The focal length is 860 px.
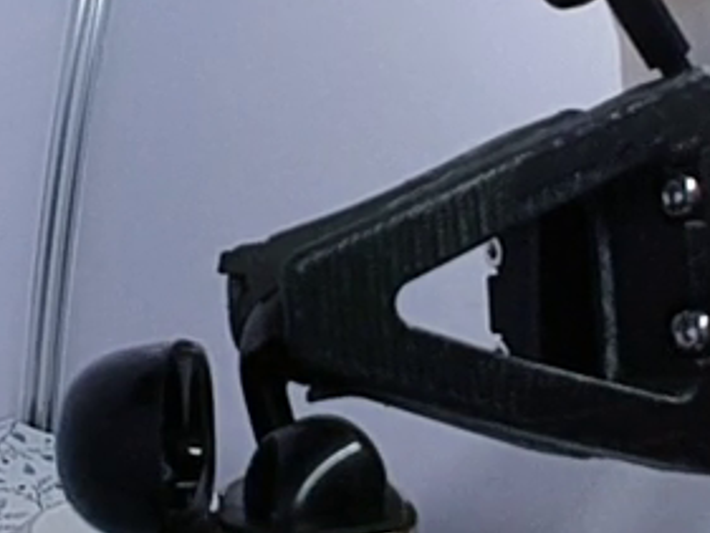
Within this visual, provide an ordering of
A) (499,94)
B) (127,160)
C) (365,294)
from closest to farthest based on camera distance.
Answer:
(365,294)
(499,94)
(127,160)

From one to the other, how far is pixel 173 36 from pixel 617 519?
2.221ft

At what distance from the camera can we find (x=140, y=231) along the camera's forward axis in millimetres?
931

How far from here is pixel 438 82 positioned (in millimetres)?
804

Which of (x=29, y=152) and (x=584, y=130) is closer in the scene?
(x=584, y=130)

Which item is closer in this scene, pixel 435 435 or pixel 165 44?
pixel 435 435

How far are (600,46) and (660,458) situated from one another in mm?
686

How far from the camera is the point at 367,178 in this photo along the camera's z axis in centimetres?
83.6

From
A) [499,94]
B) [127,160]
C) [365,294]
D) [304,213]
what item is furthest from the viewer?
[127,160]

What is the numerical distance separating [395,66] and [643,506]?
484 mm

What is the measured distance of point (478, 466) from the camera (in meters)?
0.816

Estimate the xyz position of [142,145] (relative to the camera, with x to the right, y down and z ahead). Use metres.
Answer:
(-0.234, -0.132, 0.923)

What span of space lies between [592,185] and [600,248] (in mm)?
18

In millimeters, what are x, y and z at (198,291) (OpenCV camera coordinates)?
(-167, 28, 911)

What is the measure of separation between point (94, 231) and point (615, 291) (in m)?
0.882

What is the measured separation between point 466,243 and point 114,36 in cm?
89.3

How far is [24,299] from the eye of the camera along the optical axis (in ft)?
3.090

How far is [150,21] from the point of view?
2.987 feet

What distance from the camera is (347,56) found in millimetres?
833

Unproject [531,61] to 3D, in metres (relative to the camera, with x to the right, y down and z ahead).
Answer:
(0.165, -0.187, 0.773)

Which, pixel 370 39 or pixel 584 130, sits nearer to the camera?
pixel 584 130

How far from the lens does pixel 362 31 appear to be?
2.711ft

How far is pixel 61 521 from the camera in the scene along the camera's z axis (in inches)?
25.84
